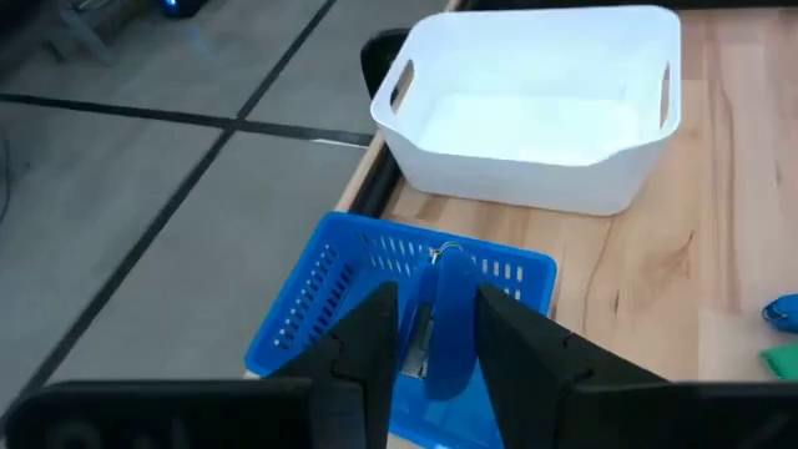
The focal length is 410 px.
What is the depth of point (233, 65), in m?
2.259
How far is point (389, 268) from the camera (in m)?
0.295
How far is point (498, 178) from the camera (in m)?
0.288
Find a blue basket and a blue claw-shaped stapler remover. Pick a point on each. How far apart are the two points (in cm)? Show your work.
Blue basket: pixel (364, 251), depth ≈ 29.0 cm
Blue claw-shaped stapler remover: pixel (779, 312), depth ≈ 22.0 cm
Difference across the image ≈ 23.7 cm
Depth difference = 29.0 - 22.0 = 7.0 cm
Distance = sqrt(difference across the image^2 + depth difference^2) = sqrt(23.7^2 + 7.0^2) = 24.7 cm
